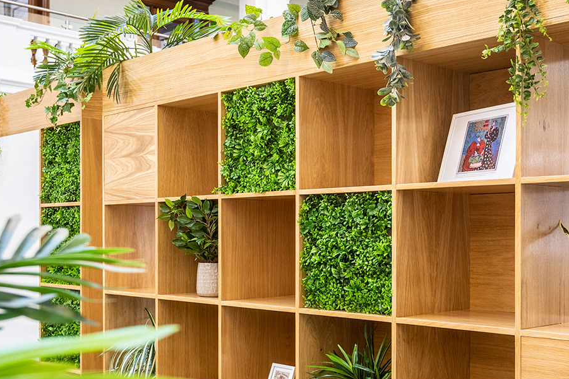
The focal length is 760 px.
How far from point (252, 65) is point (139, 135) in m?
0.80

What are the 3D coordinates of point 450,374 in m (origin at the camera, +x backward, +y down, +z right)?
(-2.74, 0.68, 0.61)

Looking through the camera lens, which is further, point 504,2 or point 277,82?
point 277,82

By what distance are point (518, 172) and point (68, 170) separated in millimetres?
2503

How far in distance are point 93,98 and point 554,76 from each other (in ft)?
7.59

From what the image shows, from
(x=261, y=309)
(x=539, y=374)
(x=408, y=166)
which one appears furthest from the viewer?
(x=261, y=309)

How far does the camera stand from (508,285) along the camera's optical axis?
8.97 ft

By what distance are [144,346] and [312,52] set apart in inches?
66.6

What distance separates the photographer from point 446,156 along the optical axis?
8.62 feet

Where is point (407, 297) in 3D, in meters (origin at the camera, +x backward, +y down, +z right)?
(-2.57, 0.37, 0.42)

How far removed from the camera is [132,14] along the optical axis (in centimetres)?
364

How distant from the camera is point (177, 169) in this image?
3539 millimetres

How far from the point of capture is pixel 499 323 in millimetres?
2361

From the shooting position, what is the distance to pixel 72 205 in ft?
12.9

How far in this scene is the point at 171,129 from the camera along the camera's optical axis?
3.53 metres

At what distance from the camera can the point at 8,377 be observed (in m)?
0.58

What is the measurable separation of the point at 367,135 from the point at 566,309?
108cm

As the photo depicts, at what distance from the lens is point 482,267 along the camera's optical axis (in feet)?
9.30

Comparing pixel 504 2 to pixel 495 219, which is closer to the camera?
pixel 504 2

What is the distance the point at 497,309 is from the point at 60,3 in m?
9.82

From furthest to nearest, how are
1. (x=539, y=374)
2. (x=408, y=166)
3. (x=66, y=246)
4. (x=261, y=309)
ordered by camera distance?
(x=261, y=309)
(x=408, y=166)
(x=539, y=374)
(x=66, y=246)

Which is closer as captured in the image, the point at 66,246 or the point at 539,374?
the point at 66,246

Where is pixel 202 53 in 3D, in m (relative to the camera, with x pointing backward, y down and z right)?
(-3.26, -0.57, -0.35)
